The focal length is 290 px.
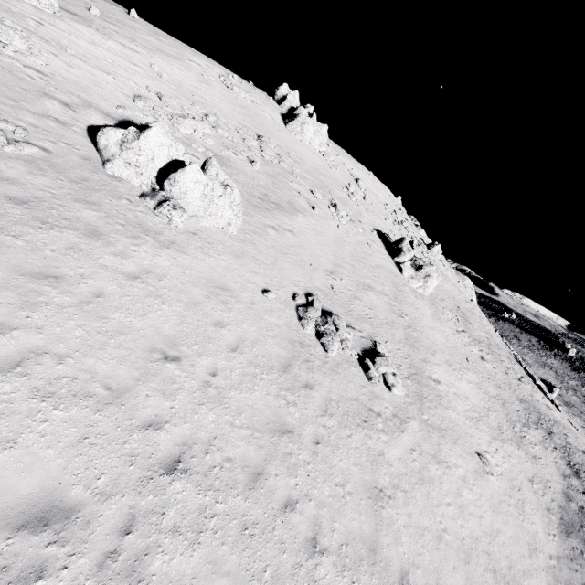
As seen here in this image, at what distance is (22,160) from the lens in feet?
34.7

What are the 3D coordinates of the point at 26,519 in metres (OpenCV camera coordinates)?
(-4.58, 3.92, 5.05)

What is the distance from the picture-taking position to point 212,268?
12703mm

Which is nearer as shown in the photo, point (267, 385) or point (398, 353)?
point (267, 385)

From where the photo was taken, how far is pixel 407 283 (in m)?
29.0

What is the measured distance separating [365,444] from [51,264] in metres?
12.1

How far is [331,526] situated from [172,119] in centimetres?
2332

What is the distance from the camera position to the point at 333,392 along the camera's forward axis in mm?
12039

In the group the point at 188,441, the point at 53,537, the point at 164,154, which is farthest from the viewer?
the point at 164,154

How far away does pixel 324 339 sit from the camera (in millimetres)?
13789

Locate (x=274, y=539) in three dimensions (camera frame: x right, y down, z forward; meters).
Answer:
(-0.43, 5.97, 7.07)

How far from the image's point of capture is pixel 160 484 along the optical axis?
255 inches

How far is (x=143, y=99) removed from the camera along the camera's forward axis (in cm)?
1898

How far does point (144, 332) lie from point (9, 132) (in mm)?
9933

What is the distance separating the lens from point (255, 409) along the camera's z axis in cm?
930

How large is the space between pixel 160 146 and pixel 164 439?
485 inches

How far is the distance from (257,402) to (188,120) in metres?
19.9

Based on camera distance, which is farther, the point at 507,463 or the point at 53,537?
the point at 507,463

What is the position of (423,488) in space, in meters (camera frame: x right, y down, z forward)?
(5.15, 7.69, 11.48)

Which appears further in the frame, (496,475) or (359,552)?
(496,475)

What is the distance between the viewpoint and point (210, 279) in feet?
40.0

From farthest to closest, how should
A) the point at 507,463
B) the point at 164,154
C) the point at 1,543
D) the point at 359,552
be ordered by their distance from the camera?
the point at 507,463 > the point at 164,154 > the point at 359,552 > the point at 1,543

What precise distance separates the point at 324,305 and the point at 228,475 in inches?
413
